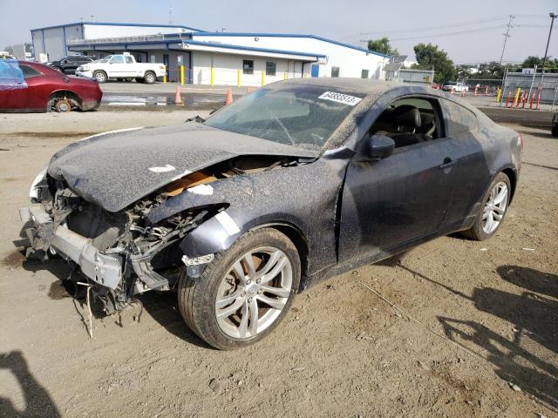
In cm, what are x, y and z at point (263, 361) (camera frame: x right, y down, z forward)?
(-10, 97, 277)

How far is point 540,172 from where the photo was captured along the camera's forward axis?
8.35 m

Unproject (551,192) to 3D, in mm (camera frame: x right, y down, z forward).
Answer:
(4321, -256, 6934)

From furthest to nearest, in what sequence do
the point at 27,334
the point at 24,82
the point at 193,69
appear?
the point at 193,69 → the point at 24,82 → the point at 27,334

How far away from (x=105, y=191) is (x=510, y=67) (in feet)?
269

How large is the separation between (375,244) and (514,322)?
3.97 feet

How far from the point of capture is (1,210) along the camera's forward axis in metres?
4.93

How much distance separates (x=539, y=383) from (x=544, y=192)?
16.9 feet

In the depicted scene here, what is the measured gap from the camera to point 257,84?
1731 inches

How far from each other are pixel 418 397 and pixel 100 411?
176cm

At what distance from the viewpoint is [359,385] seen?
2.61m

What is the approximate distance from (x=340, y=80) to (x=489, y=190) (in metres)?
1.92

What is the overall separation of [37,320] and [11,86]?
10262 mm

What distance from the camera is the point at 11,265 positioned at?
372cm

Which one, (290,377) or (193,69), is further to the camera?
(193,69)

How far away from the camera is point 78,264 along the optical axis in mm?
2703

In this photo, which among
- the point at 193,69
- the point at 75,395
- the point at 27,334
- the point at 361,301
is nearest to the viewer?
the point at 75,395

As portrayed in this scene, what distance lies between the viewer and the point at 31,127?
1026cm

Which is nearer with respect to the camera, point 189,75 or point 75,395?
point 75,395

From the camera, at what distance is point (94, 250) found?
103 inches

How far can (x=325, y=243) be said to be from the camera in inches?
121

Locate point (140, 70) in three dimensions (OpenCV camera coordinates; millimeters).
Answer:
(-9862, -9925, 31203)

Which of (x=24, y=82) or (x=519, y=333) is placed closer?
(x=519, y=333)
